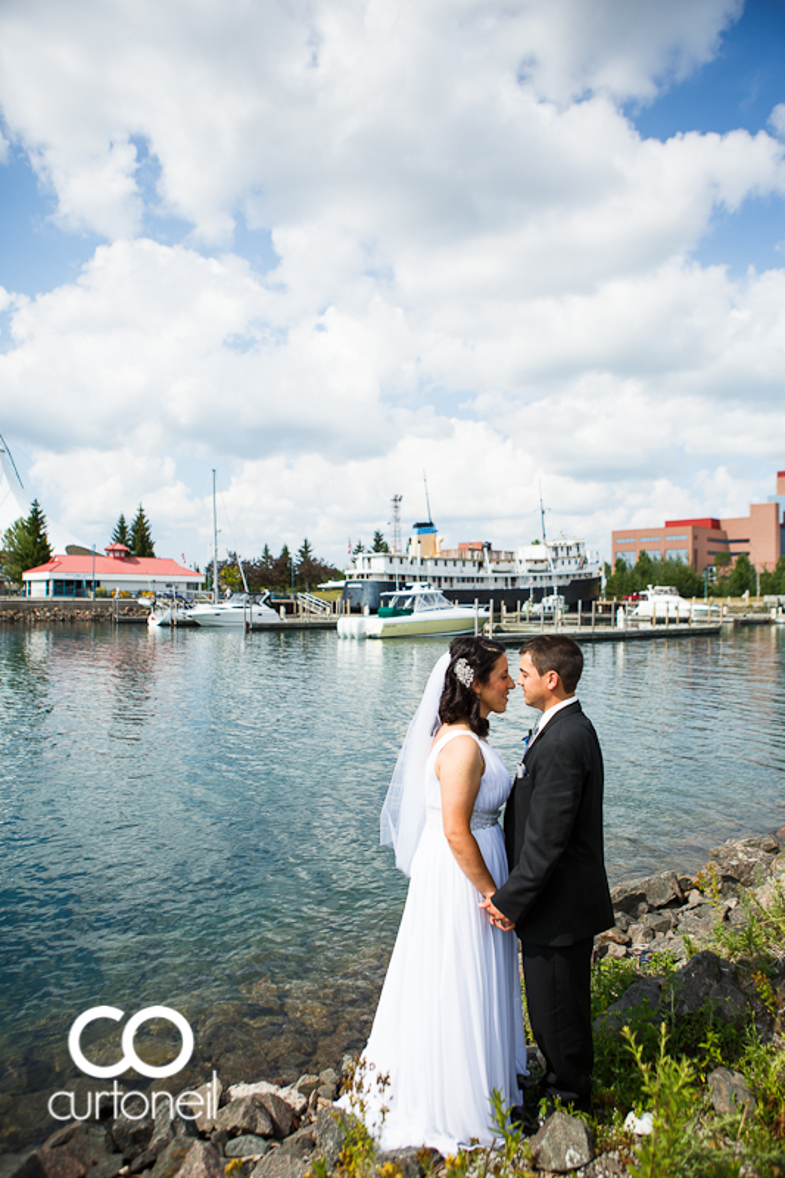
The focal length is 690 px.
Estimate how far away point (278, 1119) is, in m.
3.816
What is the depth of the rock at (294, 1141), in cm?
342.0
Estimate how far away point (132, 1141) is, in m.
3.922
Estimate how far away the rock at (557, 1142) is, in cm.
279.5
